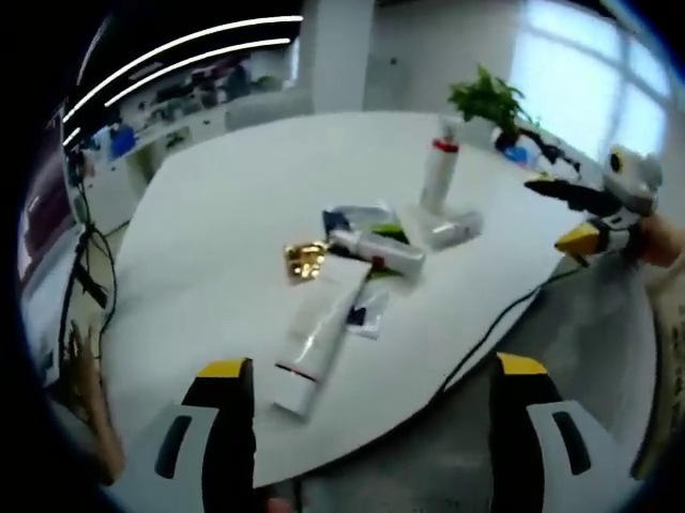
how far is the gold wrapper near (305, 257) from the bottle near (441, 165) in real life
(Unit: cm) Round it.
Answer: roughly 25 cm
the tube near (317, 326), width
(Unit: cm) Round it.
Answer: roughly 5 cm
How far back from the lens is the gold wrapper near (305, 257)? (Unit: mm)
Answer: roughly 297 mm
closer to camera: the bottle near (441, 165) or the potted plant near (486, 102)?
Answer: the bottle
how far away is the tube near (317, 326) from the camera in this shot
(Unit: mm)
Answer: roughly 206 mm
